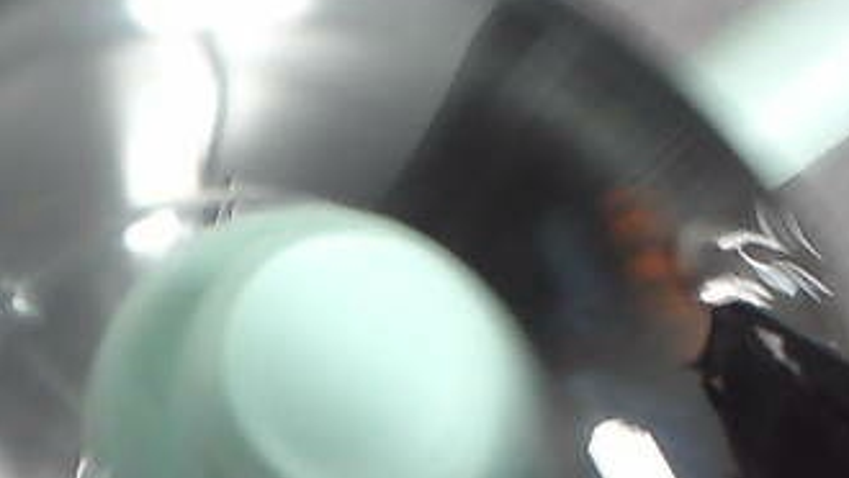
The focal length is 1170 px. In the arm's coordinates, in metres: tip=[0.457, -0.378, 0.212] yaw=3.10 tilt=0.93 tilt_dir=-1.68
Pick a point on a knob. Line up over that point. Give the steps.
Knob: pixel (315, 440)
Going straight down, the gripper lands at: (314, 348)
Gap right in the picture ~ 0.000 m
Gap up in the picture ~ -0.013 m
Picture right, in the arm's axes = (cos(yaw), sin(yaw)) = (cos(3.10), sin(3.10)) = (-0.999, 0.042)
Picture up, in the arm's axes = (-sin(yaw), cos(yaw)) = (-0.042, -0.999)
Move = gap right * picture right + gap up * picture up = 0.000 * (-0.999, 0.042) + (-0.013) * (-0.042, -0.999) = (0.001, 0.013) m
Goal = tip + move = (0.457, -0.378) + (0.001, 0.013) = (0.458, -0.365) m
Length of the move = sqrt(0.001**2 + 0.013**2) = 0.013 m
Lined up to begin with (within 0.02 m)? 0.013 < 0.02, so yes
